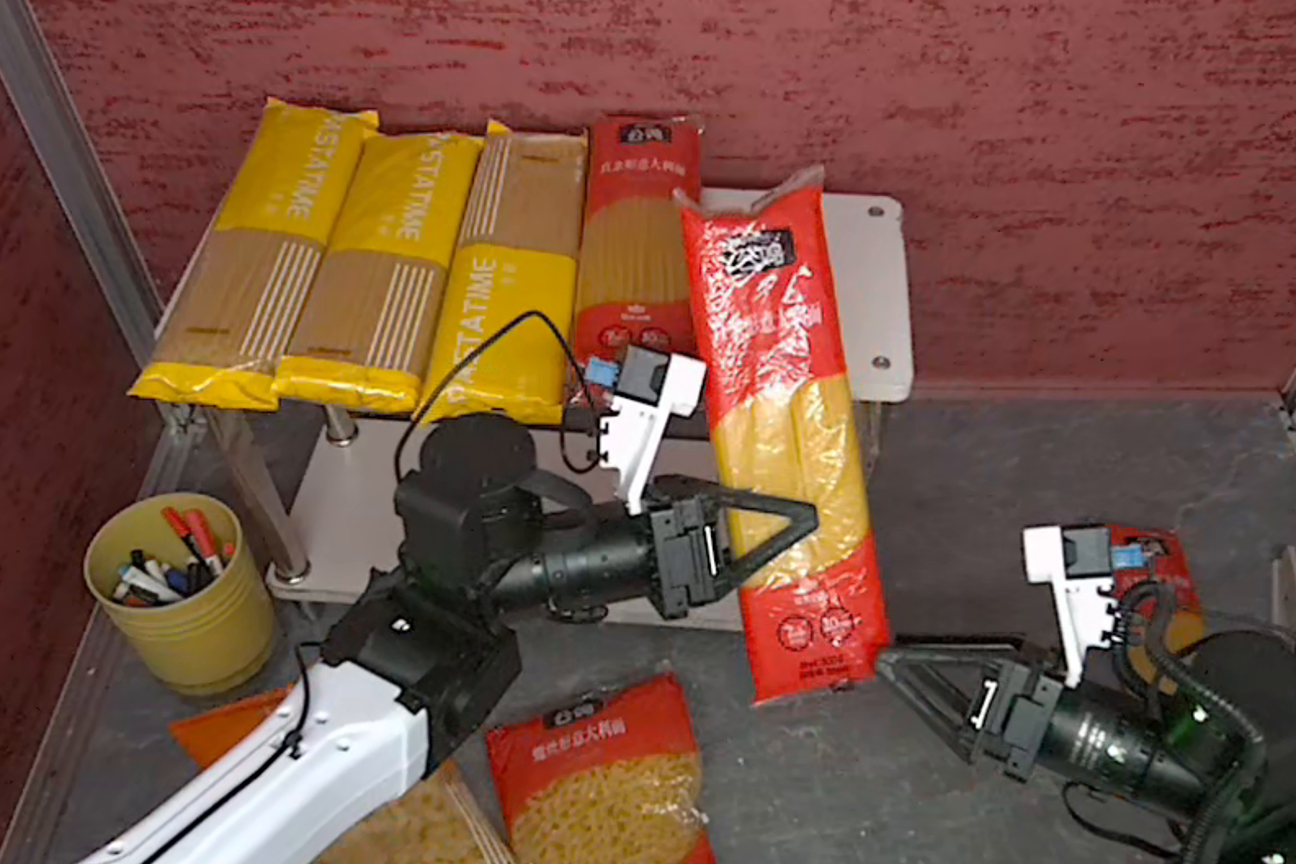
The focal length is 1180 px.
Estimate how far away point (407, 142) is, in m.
0.883
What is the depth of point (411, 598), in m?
0.627
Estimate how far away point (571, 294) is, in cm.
79.2
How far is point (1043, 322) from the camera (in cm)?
119.3
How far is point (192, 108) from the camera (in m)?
1.007
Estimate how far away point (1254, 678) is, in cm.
58.4
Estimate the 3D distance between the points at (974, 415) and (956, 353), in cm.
6.7
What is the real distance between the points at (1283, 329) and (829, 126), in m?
0.541
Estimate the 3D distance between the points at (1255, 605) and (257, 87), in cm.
98.7
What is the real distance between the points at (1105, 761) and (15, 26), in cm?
96.1
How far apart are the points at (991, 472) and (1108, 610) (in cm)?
52.9
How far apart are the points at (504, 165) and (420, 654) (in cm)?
42.0
